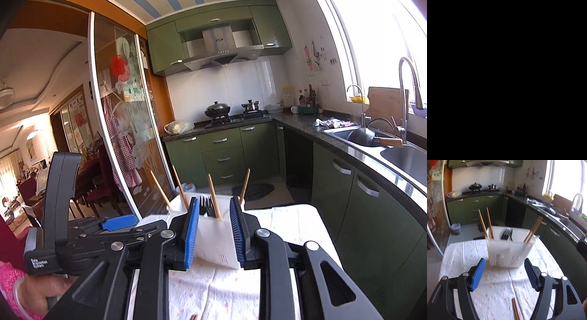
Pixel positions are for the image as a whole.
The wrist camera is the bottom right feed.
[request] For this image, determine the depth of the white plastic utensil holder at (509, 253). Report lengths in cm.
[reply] Approx. 24 cm.
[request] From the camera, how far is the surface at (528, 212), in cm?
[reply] Approx. 90 cm.
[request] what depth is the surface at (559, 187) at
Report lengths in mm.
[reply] Approx. 892 mm.
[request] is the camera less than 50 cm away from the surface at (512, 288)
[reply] Yep.
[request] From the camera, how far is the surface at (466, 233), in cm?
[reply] Approx. 154 cm.
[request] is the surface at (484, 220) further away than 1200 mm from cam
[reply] Yep.
